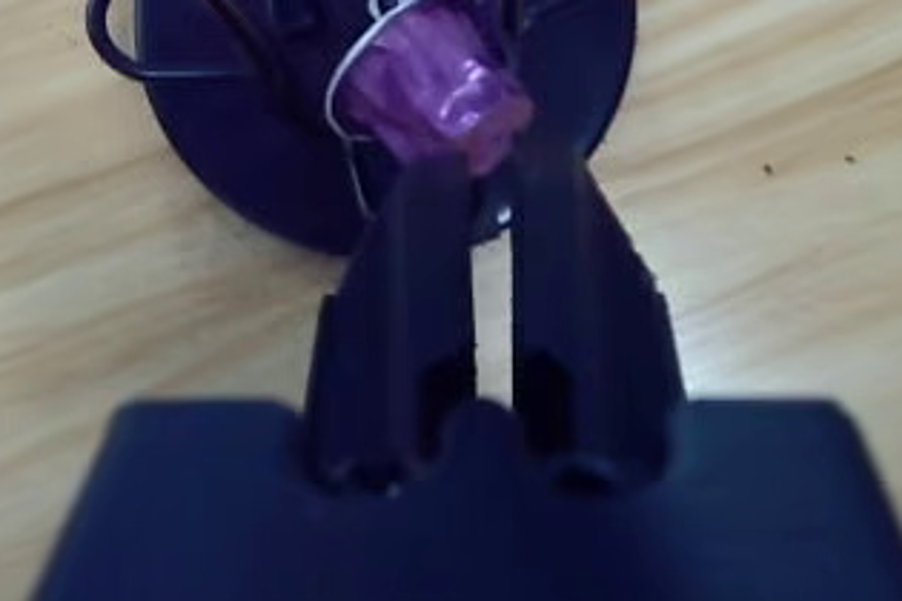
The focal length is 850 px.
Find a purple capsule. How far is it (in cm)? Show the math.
Pixel: (430, 101)
Endpoints: (351, 128), (499, 60)
Span in pixels = √((499 - 351)² + (128 - 60)²) = 163 px
Real span ≈ 3.0 cm
Depth = focal length · real span / span in pixels = 850 · 3.0 / 163 = 15.6 cm
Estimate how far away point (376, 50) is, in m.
0.151
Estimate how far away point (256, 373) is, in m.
0.186
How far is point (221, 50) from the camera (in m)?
0.187
